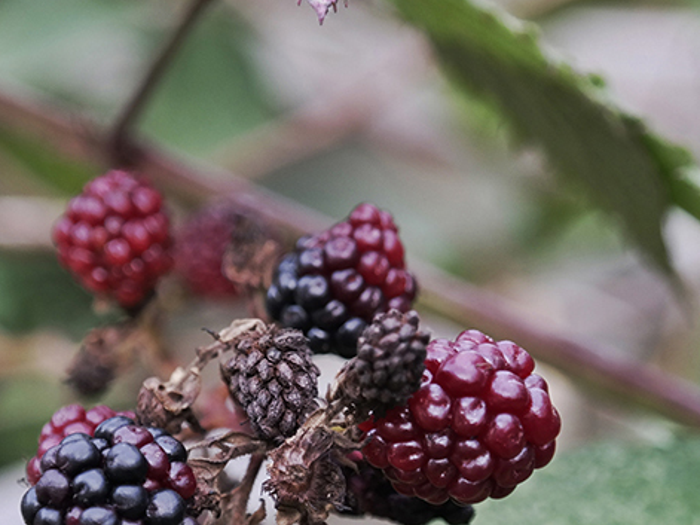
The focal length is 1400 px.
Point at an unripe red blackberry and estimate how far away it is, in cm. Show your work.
Pixel: (467, 424)
Opposite edges: (388, 478), (538, 375)
Span in the image = √((538 − 388)² + (478 − 375)²) = 182 px
Real span ≈ 1.6 cm
Distance from the camera = focal length × real span ÷ span in the image = 1400 × 1.6 ÷ 182 = 12.3 cm
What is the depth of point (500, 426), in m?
0.125
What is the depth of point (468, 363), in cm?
12.6
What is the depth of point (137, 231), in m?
0.161
